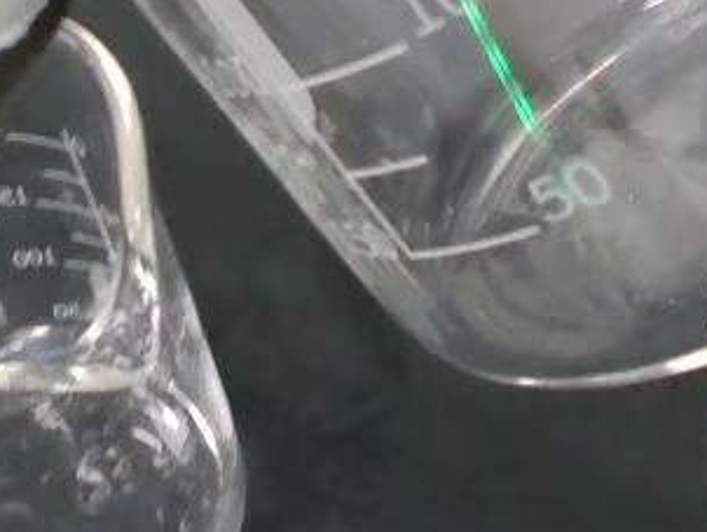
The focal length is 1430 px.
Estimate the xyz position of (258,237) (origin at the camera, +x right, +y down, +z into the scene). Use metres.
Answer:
(-0.020, -0.006, 0.299)

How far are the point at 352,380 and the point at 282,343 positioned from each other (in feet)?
0.054

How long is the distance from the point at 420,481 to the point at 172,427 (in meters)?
0.047

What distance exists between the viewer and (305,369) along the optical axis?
27.9 centimetres

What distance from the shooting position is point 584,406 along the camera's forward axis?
269 millimetres

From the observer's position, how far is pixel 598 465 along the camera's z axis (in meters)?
0.262

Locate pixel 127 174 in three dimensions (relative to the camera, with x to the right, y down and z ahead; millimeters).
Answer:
(-29, -12, 182)

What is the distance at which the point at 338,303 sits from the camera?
287 mm

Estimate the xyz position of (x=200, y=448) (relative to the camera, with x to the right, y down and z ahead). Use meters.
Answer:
(-0.028, 0.034, 0.265)

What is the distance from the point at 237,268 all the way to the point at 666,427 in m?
0.090

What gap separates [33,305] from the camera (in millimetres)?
284

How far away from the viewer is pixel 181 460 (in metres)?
0.265

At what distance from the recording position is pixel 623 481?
260 millimetres

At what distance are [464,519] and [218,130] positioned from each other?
0.355ft

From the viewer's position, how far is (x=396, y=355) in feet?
0.917

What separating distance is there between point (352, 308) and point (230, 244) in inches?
1.22

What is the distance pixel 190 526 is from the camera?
0.257 metres
